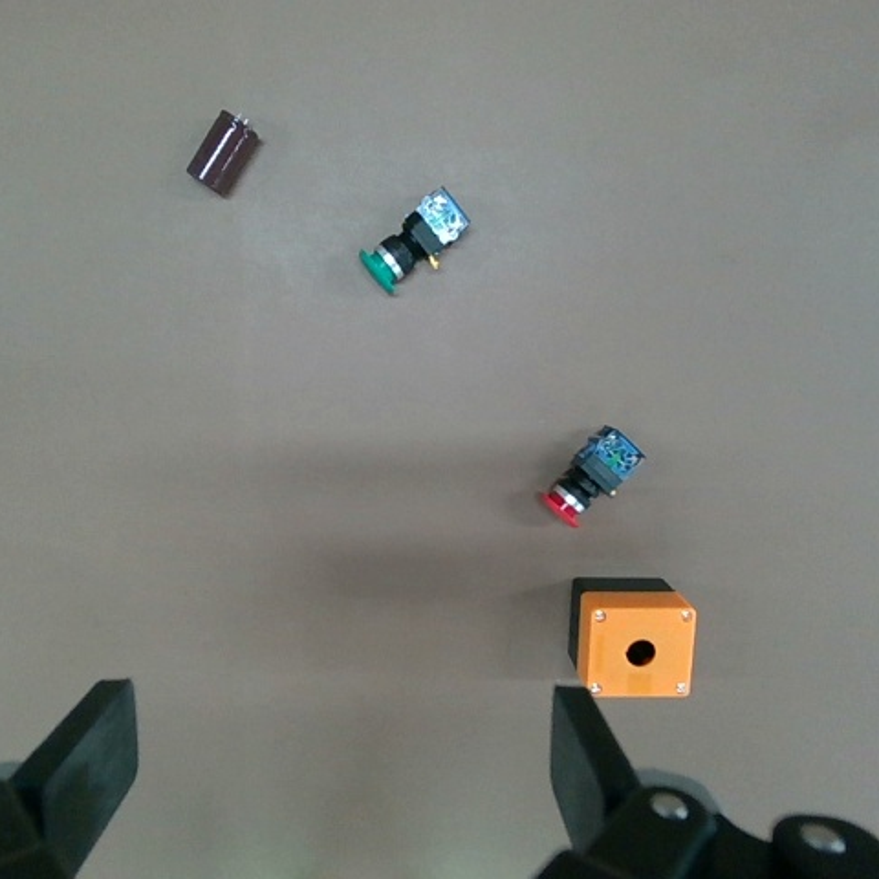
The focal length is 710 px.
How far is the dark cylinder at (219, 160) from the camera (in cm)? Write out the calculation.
Actual size ≈ 5.3 cm
Endpoints: (205, 184), (244, 120)
Size in pixels = √((244 − 205)² + (184 − 120)²) = 75 px
Distance = focal length × actual size ÷ size in pixels = 710 × 5.3 ÷ 75 = 50.2 cm
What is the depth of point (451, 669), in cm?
59.3
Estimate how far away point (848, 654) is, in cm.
58.5
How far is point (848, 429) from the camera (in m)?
0.552
